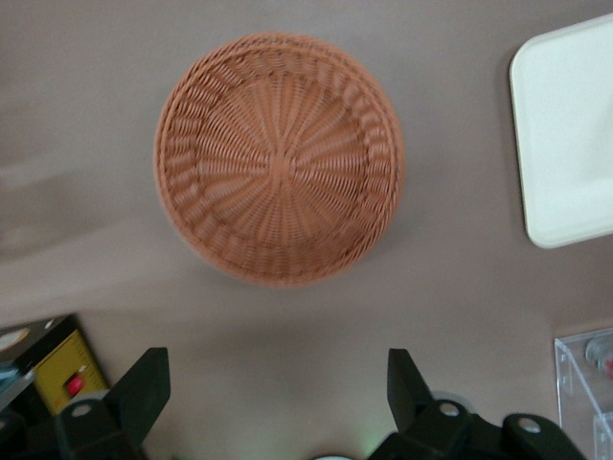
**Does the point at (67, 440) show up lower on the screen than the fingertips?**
yes

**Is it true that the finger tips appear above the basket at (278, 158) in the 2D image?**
no

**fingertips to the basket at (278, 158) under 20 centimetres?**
no

